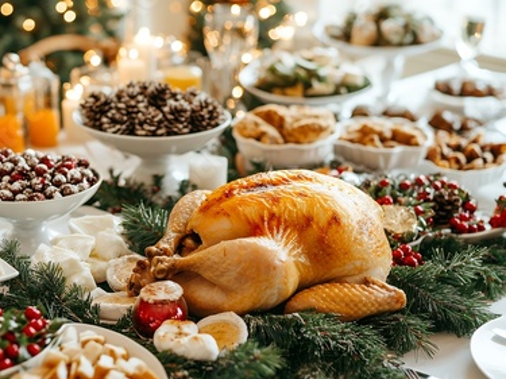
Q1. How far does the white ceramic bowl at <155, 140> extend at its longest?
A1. 0.25 meters

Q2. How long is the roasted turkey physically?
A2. 0.34 meters

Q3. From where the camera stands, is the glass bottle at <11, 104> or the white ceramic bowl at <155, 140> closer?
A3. the white ceramic bowl

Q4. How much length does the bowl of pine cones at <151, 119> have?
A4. 0.27 meters

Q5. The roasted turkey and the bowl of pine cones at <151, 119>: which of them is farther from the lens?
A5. the bowl of pine cones

